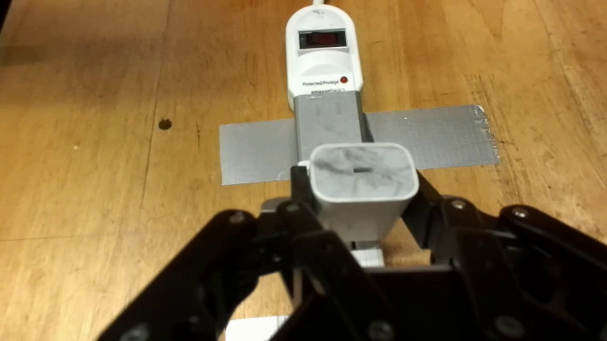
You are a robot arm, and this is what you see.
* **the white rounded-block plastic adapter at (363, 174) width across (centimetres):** 4
